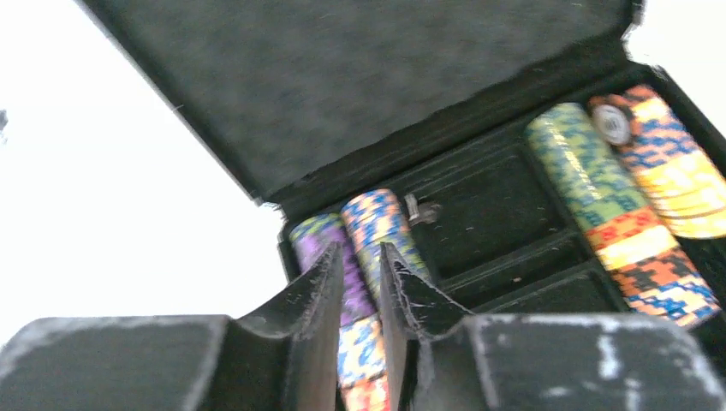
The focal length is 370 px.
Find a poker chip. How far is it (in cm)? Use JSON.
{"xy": [361, 354], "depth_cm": 23.5}
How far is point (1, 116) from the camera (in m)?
0.47
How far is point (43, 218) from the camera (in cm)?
39.9
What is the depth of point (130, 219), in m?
0.37
